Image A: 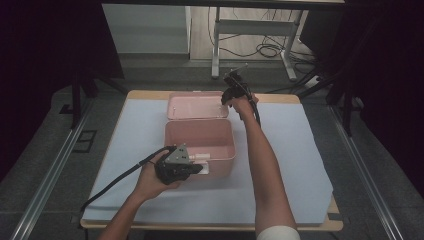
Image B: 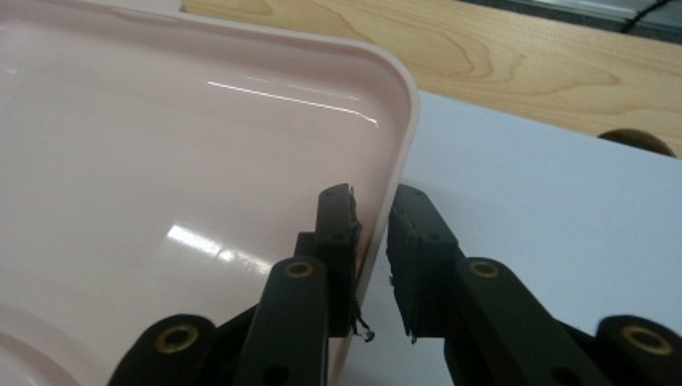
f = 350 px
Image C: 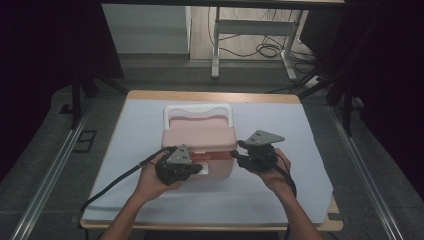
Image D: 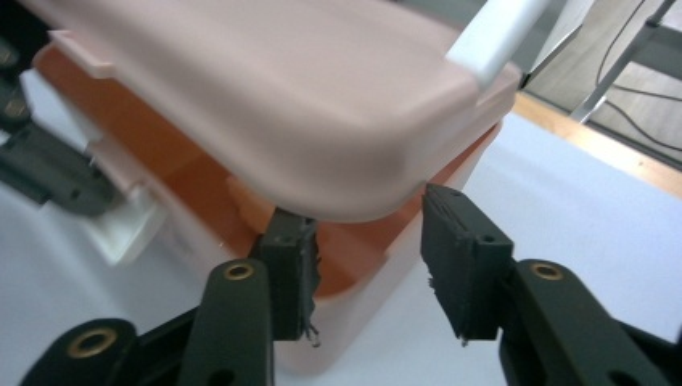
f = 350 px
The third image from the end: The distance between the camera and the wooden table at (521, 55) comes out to 22.4 cm.
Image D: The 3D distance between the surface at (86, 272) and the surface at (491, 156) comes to 35.7 cm.
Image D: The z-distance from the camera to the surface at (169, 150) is 28.8 cm.
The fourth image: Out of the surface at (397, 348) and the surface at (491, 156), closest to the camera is the surface at (397, 348).
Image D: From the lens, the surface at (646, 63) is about 129.3 cm away.
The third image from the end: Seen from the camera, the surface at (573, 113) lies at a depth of 21.1 cm.
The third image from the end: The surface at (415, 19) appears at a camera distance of 24.2 cm.
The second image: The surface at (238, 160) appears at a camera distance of 16.4 cm.
